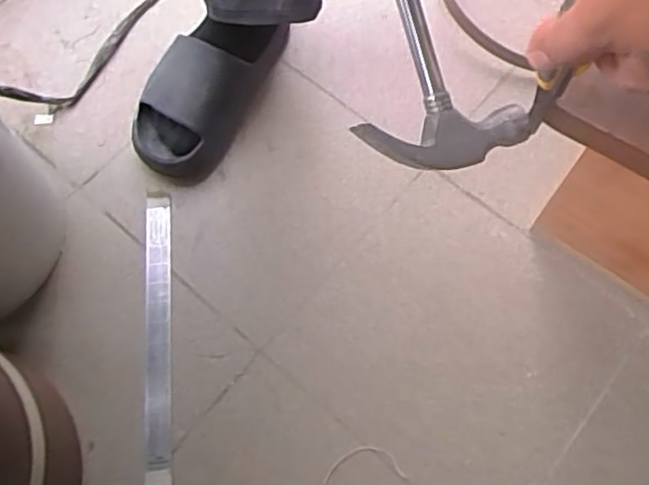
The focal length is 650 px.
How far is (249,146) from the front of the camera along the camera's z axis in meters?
0.805

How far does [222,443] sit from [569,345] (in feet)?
1.254

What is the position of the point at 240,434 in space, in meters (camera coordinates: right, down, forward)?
(-0.088, 0.199, 0.683)

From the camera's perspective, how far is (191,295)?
73.3 centimetres

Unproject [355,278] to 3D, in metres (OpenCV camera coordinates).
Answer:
(0.035, 0.041, 0.742)

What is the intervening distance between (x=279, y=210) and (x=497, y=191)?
25.9 cm

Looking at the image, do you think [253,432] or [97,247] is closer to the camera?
[253,432]

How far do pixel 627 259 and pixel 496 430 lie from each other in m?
0.220

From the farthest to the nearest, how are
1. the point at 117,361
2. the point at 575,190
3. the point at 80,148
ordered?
the point at 80,148 → the point at 117,361 → the point at 575,190

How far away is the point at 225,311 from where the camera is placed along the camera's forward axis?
2.396 feet

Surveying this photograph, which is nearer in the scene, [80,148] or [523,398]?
[523,398]

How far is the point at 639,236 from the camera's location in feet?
2.071

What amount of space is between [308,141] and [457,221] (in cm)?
20.9

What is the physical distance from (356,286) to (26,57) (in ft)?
1.742

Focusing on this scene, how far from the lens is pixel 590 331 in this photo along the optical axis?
27.95 inches

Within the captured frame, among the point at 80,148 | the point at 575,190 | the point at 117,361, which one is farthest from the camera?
the point at 80,148

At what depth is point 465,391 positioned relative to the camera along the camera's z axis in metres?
0.694

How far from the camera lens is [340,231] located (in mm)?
762

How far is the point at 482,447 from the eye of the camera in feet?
2.206

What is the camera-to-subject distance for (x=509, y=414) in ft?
2.242

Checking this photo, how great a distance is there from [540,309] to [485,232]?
0.106 metres

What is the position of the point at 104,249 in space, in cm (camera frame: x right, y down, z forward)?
(-25.7, 0.8, 75.5)

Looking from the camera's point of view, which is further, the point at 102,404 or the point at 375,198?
the point at 375,198
